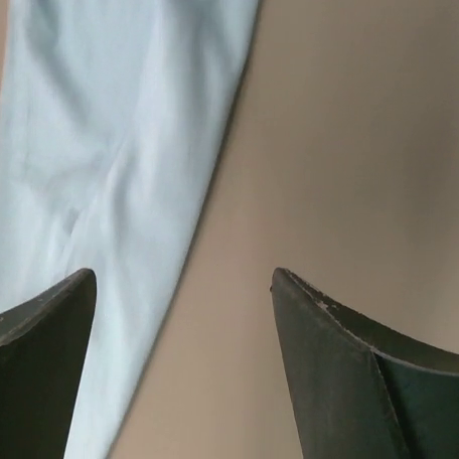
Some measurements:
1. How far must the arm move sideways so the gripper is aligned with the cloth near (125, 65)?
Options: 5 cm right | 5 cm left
5 cm left
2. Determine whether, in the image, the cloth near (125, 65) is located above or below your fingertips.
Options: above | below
above
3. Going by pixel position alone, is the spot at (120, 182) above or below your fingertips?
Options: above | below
above
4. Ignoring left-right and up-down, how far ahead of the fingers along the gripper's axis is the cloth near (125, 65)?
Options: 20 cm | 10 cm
20 cm
